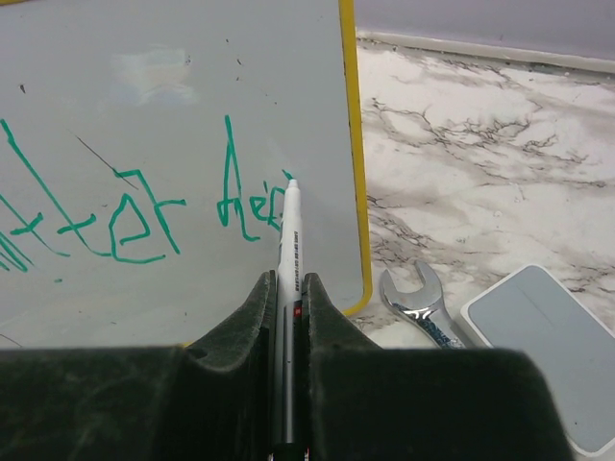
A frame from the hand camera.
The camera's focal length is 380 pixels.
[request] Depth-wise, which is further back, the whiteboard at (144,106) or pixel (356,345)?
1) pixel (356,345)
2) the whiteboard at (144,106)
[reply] 2
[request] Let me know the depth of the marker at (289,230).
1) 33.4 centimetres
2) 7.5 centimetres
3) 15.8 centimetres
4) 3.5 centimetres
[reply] 3
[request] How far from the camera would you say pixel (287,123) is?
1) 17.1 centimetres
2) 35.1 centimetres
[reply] 1
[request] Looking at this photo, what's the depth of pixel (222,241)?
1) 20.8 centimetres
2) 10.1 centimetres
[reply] 1
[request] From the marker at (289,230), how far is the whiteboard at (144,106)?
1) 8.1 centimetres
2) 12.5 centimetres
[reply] 1
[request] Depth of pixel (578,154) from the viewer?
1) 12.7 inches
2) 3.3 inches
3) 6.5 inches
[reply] 1
